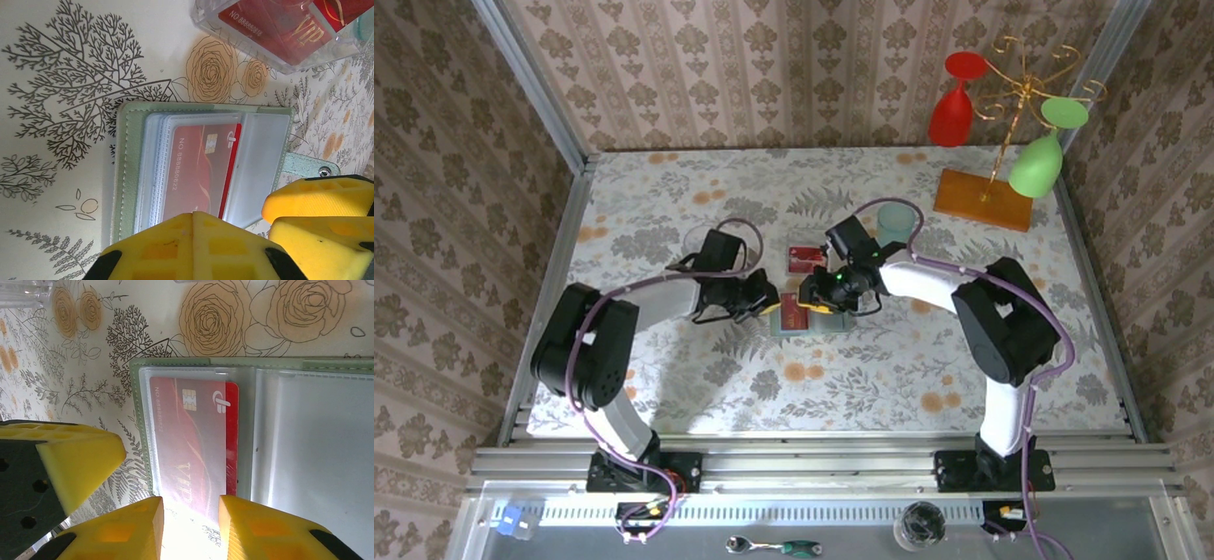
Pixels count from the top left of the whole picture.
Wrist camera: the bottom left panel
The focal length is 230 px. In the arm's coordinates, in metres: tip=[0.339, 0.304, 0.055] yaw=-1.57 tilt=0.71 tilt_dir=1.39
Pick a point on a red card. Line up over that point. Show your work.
Red card: pixel (187, 449)
Where the gripper would land: (230, 473)
Gap right in the picture ~ -0.028 m
Gap up in the picture ~ 0.006 m
Picture right, in the arm's axes = (cos(yaw), sin(yaw)) = (cos(-1.57), sin(-1.57)) = (0.001, -1.000)
Picture up, in the arm's axes = (-sin(yaw), cos(yaw)) = (1.000, 0.001)
Move = gap right * picture right + gap up * picture up = -0.028 * (0.001, -1.000) + 0.006 * (1.000, 0.001) = (0.006, 0.028) m
New position = tip + move = (0.339, 0.304) + (0.006, 0.028) = (0.345, 0.332) m
Length of the move = sqrt(0.006**2 + 0.028**2) = 0.029 m
Lined up before the move (within 0.02 m)? 0.029 >= 0.02, so no
